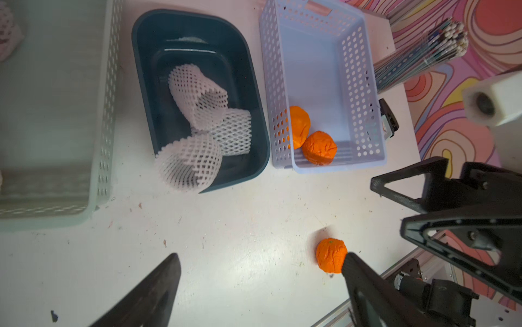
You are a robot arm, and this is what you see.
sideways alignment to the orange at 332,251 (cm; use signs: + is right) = 13.9
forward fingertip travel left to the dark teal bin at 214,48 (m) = 0.319
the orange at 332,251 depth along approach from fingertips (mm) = 181
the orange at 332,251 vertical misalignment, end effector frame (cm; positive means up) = -22.0
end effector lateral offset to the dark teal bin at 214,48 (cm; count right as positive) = -8.4
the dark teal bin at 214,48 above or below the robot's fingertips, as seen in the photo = above
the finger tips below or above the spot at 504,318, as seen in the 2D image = above
